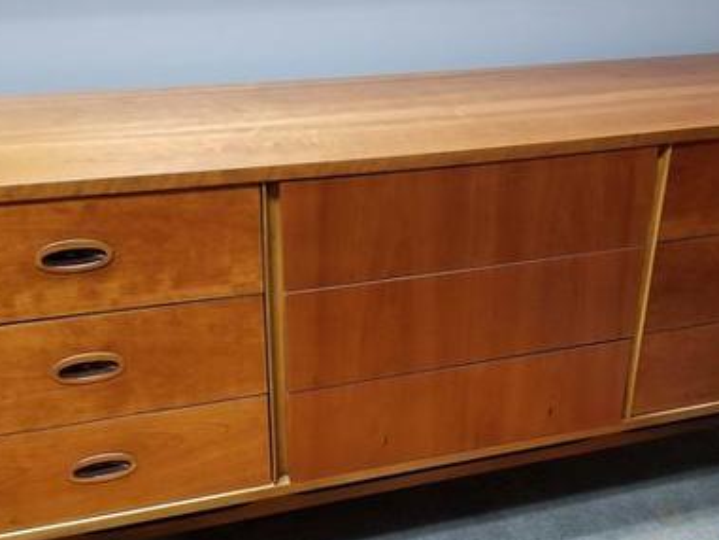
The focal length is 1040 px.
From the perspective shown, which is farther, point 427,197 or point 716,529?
point 716,529

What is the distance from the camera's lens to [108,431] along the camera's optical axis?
4.68 feet

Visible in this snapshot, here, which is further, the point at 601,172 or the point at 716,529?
the point at 716,529

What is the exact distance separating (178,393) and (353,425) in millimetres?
266

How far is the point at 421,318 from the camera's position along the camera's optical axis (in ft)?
4.91

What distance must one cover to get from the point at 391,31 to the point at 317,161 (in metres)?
0.61

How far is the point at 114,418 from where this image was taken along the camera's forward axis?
1420 millimetres

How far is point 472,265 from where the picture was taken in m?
1.49

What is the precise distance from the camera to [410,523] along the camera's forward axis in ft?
6.05

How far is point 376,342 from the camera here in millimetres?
1486

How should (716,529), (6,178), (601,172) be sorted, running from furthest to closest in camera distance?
1. (716,529)
2. (601,172)
3. (6,178)

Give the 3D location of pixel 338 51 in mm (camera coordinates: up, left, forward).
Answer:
(384, 36, 1869)

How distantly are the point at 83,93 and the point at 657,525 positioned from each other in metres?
1.23

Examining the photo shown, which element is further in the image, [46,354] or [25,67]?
[25,67]

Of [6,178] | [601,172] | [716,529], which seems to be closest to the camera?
[6,178]

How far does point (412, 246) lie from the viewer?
1.45 meters

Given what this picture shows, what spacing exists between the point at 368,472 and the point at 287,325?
0.96ft

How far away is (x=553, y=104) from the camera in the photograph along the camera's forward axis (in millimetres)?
1637

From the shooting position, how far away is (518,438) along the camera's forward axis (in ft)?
5.40

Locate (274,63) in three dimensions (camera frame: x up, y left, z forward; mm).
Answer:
(357, 146, 1842)

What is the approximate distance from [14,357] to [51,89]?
58 centimetres

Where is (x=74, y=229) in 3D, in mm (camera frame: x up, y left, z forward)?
(49, 351, 1306)

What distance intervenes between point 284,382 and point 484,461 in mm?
417
